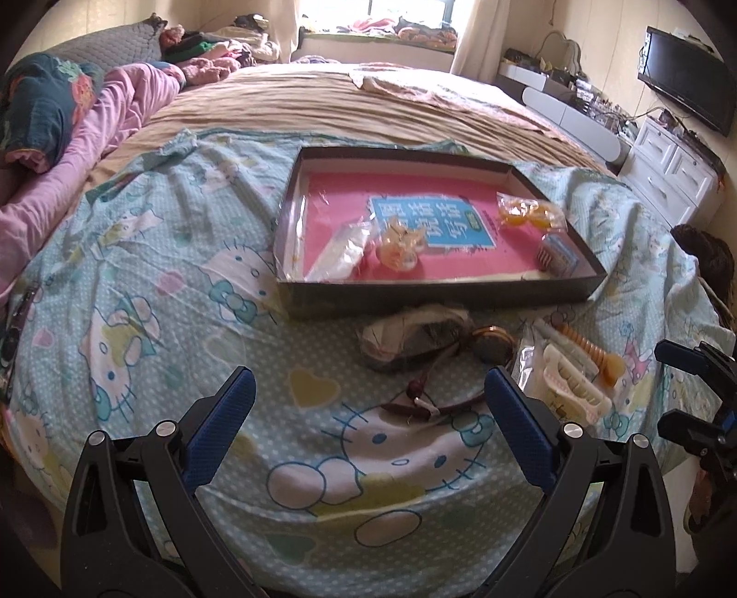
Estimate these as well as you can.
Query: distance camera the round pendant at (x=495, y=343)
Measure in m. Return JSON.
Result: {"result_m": 0.173}
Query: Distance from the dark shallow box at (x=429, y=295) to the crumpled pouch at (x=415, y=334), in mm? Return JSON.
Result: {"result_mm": 28}
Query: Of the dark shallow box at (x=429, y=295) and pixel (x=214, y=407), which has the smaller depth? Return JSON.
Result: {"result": "pixel (x=214, y=407)"}
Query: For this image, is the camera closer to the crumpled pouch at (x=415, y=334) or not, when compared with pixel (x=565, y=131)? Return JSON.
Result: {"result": true}
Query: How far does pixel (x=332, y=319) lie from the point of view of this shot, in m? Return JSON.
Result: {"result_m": 0.194}
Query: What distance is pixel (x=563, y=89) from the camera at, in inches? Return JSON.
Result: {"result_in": 53.0}
